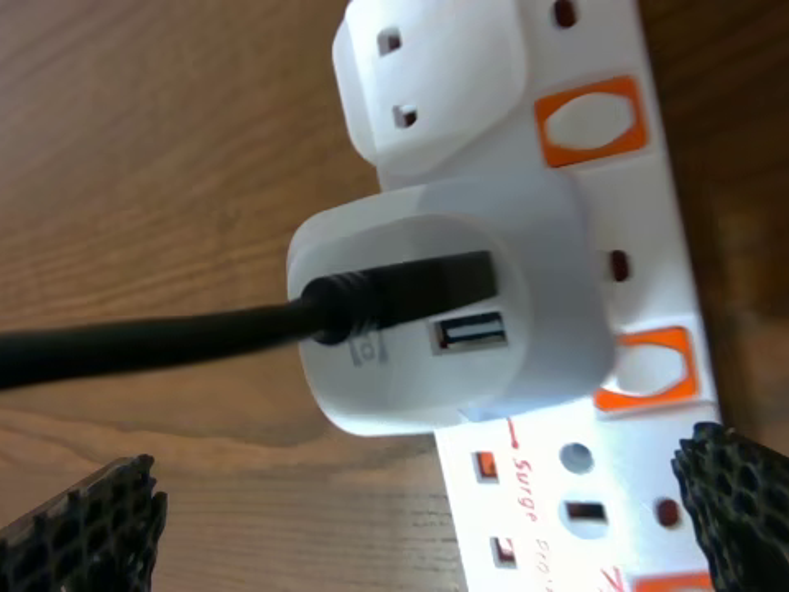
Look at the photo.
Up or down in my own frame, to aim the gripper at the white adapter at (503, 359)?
up
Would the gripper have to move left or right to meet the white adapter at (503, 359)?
right
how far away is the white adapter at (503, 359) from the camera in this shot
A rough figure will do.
9cm
